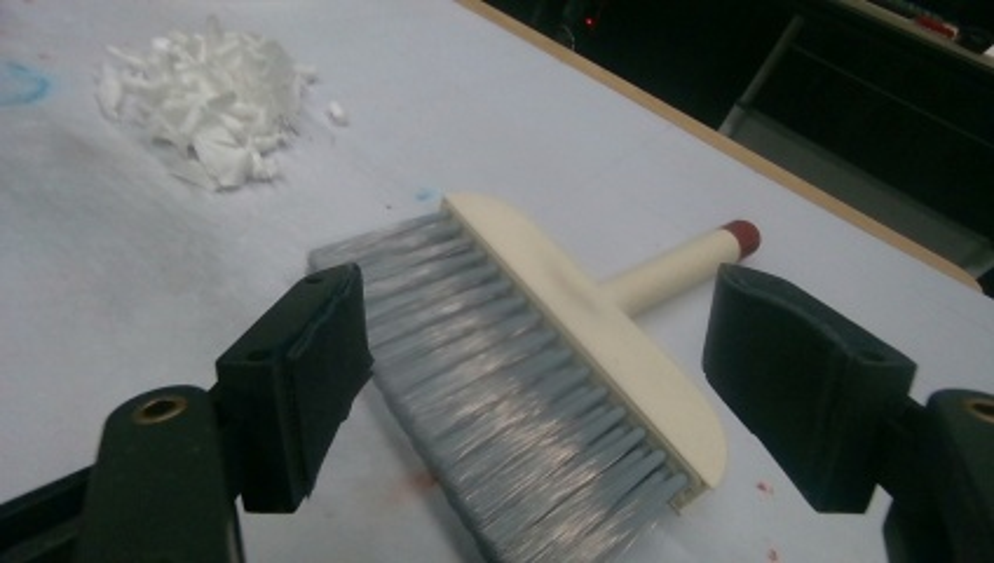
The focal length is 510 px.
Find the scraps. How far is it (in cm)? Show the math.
Location: (216, 99)
Edges: (105, 62), (289, 133)
Size in the image = √((289 - 105)² + (133 - 62)²) = 197 px
Actual size ≈ 10.7 cm
Depth = focal length · actual size / size in the image = 510 · 10.7 / 197 = 27.7 cm
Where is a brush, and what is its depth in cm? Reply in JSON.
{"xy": [552, 353], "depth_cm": 19.8}
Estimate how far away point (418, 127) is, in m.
0.315
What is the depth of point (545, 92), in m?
0.409
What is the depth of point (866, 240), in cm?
38.3
